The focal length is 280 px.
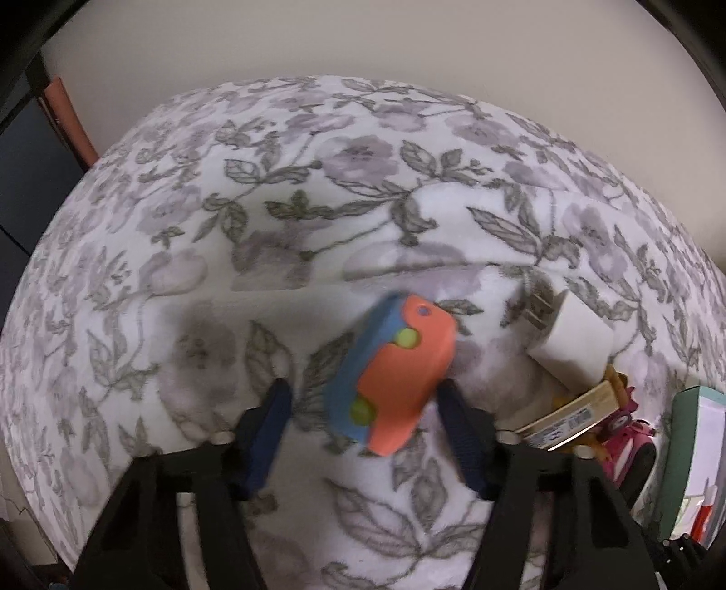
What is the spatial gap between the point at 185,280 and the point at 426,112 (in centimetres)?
26.9

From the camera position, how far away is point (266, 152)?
206mm

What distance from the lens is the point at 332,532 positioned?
0.101m

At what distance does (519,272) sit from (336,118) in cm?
22.0

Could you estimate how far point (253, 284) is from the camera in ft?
0.506

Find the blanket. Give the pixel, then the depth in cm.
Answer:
(318, 182), 18.6 cm

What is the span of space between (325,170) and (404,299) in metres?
0.128

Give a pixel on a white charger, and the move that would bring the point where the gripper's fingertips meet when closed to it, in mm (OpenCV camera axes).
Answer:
[572,345], offset (105, -18, -22)

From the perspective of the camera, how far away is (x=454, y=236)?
0.535 feet

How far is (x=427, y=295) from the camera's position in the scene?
14.3 centimetres

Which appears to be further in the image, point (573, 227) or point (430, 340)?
point (573, 227)

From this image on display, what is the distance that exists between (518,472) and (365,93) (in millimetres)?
355

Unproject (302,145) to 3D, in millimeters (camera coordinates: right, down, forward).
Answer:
(-51, -143, 206)

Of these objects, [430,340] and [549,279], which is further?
[549,279]

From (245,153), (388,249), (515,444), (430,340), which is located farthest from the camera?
(245,153)

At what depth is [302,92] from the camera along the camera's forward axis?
0.853ft

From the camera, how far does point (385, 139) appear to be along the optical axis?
0.206 m

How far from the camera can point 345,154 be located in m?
0.198

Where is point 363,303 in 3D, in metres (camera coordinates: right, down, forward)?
(0.001, -0.004, 0.142)
